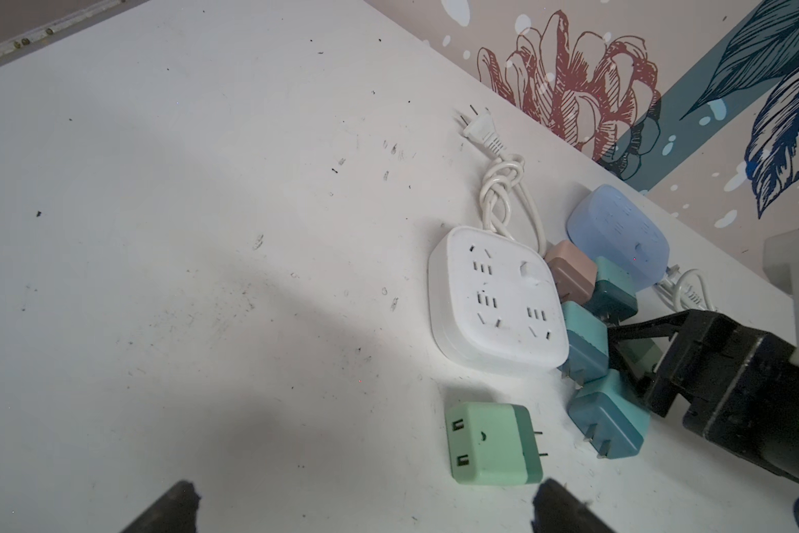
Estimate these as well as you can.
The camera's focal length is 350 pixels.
the mint plug width (real)	2.0 in
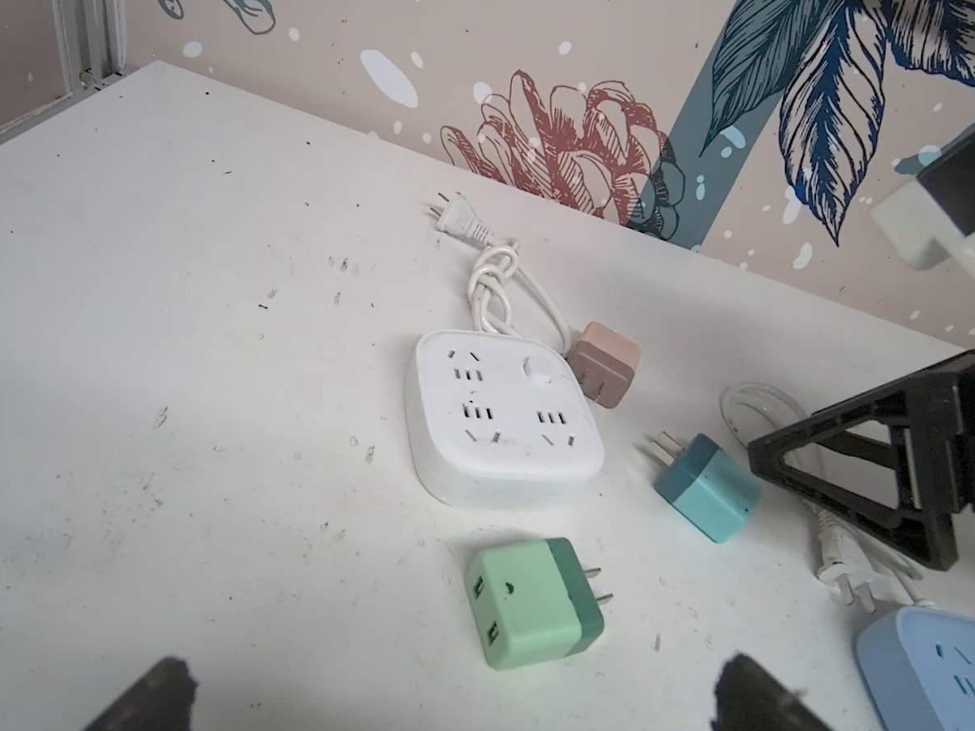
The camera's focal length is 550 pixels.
the green plug width (real)	2.0 in
